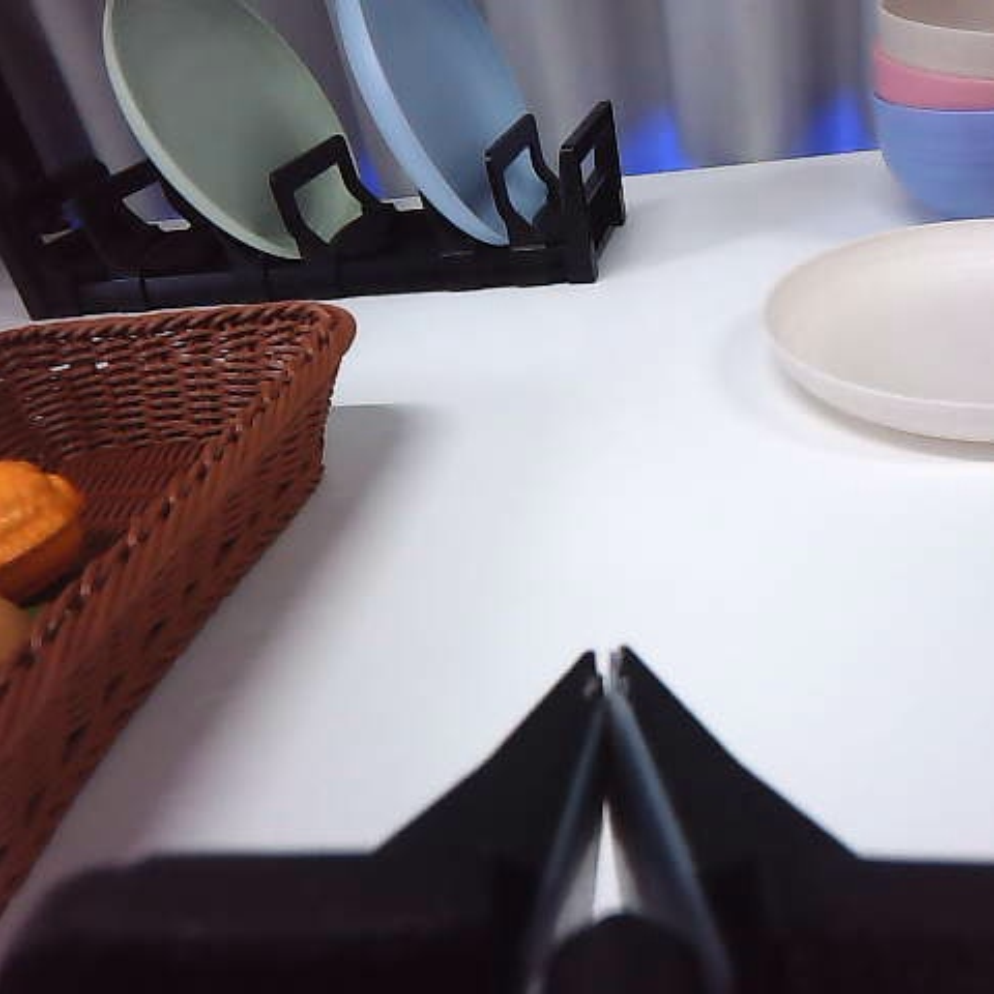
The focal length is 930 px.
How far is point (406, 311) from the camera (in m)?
0.572
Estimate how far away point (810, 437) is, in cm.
38.3
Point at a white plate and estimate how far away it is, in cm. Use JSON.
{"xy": [961, 330], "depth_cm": 43.2}
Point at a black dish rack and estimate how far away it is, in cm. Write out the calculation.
Pixel: (79, 253)
Edge pixels: (2, 258), (621, 188)
Span in the image = √((621 − 2)² + (258 − 188)²) = 623 px
Real span ≈ 41.8 cm
Depth = focal length × real span ÷ span in the image = 930 × 41.8 ÷ 623 = 62.4 cm
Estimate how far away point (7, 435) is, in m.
0.420
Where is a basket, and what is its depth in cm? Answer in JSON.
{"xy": [185, 415], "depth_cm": 42.3}
